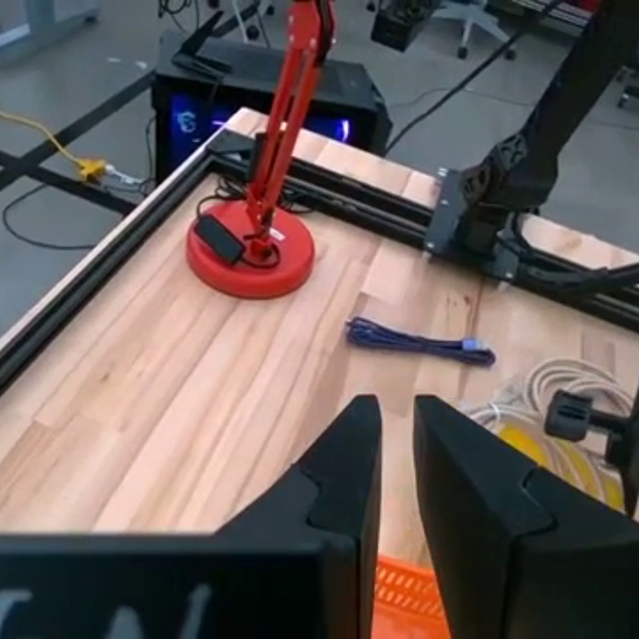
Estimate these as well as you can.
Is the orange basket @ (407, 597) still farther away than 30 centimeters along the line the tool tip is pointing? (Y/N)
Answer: N.
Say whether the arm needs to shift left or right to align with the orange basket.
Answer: Right.
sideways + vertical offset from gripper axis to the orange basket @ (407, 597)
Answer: 3.5 centimeters right; 28.9 centimeters down.
